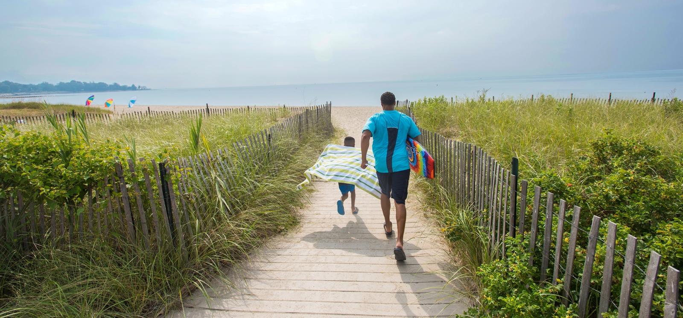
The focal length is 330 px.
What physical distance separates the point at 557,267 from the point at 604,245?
315mm

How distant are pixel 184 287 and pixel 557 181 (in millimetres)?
3653

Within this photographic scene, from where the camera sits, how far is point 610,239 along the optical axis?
1.77 metres

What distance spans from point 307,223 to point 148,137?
18.9 ft

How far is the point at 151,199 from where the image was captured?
3.14 m

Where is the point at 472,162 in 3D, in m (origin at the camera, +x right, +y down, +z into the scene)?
(1.52, 0.04, 3.80)

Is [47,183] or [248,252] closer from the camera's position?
[47,183]

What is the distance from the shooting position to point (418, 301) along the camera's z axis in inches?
118

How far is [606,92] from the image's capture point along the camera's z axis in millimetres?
44281

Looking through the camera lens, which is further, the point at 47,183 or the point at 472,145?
the point at 472,145

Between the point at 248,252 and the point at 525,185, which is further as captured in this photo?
the point at 248,252

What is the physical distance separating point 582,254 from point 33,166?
446 cm

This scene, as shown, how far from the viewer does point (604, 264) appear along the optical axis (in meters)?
1.83

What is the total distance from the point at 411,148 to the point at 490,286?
1.86 meters

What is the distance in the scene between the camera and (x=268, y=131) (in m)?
6.53

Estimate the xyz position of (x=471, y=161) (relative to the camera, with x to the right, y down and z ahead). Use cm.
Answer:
(159, 4, 403)

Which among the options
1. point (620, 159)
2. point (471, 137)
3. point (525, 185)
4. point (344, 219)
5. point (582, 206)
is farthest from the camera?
point (471, 137)

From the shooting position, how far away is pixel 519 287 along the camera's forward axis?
7.97ft

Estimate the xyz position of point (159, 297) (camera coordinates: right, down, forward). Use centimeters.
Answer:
(-167, 127, 301)

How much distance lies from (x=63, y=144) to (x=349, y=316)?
125 inches

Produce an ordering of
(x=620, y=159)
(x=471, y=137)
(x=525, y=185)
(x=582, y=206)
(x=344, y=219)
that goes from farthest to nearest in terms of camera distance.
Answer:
1. (x=471, y=137)
2. (x=344, y=219)
3. (x=620, y=159)
4. (x=582, y=206)
5. (x=525, y=185)

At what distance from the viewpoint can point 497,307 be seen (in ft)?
7.89

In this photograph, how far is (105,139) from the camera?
7.49 m
